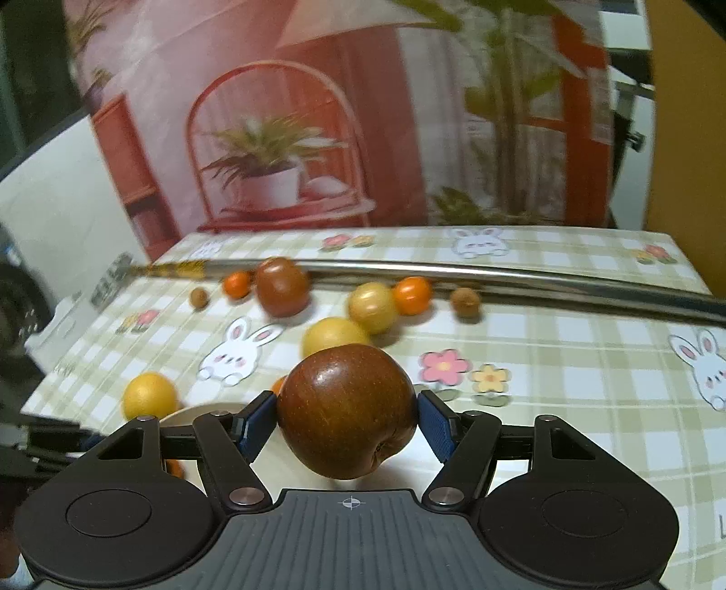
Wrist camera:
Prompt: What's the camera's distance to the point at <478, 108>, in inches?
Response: Roughly 18.8 inches.

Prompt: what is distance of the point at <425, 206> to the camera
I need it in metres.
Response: It's about 0.636 metres away.

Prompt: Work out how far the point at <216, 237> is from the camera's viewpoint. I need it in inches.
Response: The camera is 24.3 inches from the point at <216, 237>.

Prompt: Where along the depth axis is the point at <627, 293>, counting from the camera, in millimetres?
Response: Around 238 millimetres.

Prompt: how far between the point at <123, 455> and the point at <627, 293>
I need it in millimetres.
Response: The distance is about 366 millimetres.

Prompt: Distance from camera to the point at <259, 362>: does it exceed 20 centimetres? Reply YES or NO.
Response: YES

